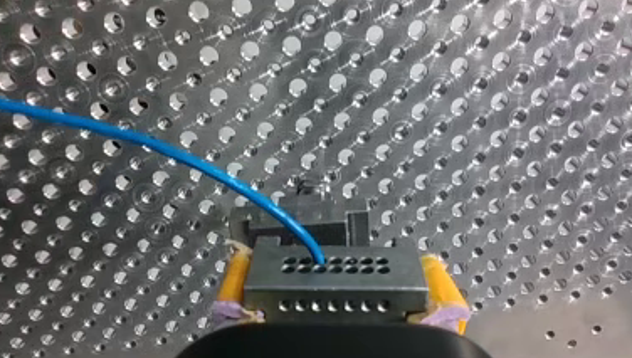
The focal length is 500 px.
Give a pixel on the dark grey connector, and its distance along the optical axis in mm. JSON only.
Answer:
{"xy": [308, 293], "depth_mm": 113}

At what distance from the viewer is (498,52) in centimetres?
24.6

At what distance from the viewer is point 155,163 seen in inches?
10.68

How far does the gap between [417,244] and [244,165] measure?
0.358 feet

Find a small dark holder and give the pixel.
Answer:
(300,221)

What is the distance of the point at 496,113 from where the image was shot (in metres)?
0.258

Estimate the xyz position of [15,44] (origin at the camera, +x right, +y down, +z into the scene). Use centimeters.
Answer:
(-14.2, -6.4, 24.6)

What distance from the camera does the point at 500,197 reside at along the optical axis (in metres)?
0.279

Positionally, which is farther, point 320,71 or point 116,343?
point 116,343

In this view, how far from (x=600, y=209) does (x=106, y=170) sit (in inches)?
10.73

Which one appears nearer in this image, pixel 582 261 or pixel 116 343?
pixel 582 261

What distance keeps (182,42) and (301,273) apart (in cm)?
16.6

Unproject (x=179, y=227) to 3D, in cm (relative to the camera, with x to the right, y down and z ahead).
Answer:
(-7.7, 2.8, 28.8)

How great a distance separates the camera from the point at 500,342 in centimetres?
32.3

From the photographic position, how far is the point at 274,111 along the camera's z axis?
259 mm

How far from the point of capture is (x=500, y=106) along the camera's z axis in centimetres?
25.8

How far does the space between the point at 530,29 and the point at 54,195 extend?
0.260 m

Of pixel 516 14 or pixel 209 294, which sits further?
pixel 209 294

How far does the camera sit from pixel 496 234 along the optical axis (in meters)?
0.291

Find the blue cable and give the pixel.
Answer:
[140, 142]
